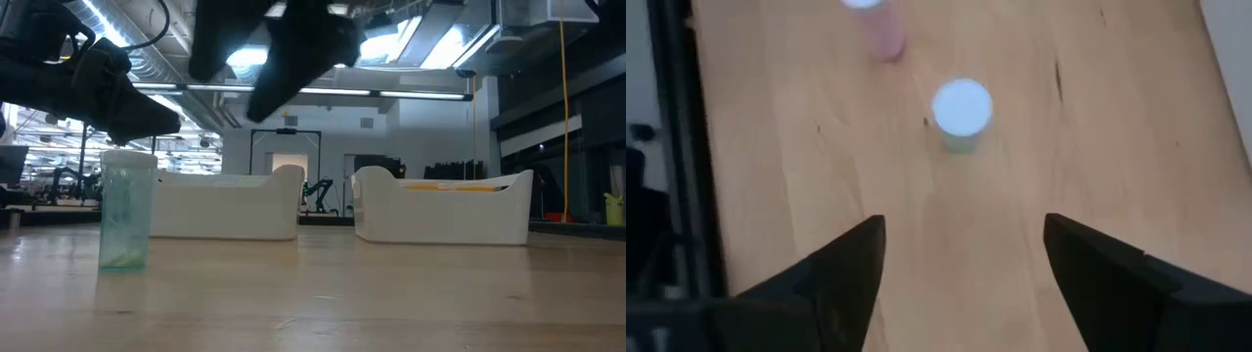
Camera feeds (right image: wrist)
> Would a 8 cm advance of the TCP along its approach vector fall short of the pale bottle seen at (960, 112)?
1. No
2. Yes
1.
